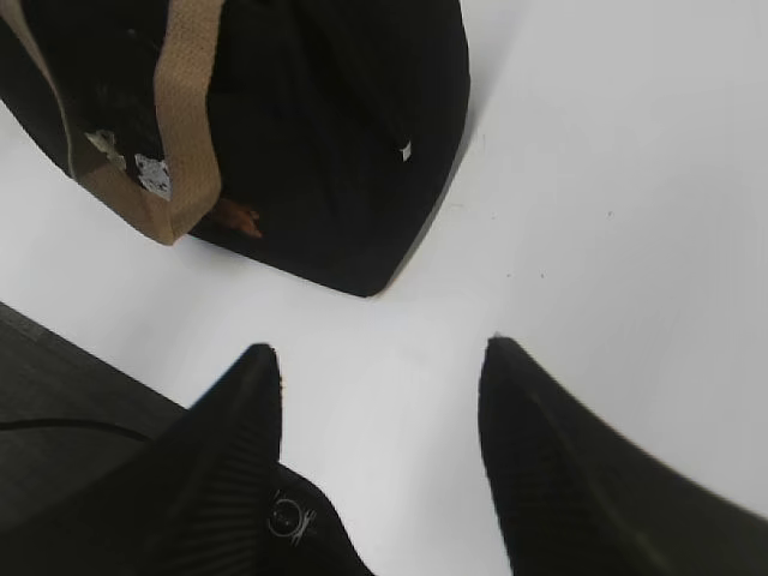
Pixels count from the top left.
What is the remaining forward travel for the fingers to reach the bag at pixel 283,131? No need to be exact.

Around 0.14m to go.

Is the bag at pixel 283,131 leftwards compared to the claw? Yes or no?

yes

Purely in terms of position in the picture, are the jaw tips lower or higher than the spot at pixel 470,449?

The jaw tips are higher in the picture.

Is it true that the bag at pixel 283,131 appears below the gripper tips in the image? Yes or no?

No.

